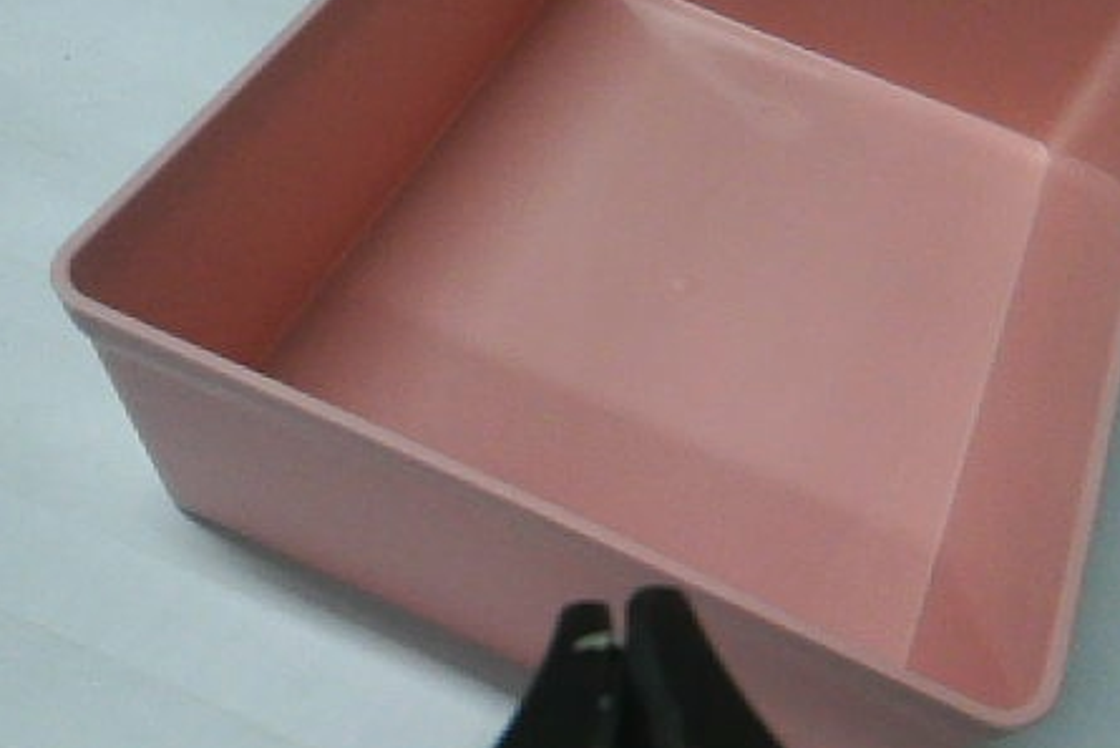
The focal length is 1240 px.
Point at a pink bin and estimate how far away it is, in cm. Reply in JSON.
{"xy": [670, 225], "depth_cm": 45.3}
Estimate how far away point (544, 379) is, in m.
0.402
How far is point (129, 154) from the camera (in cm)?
43.5
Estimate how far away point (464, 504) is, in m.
0.274
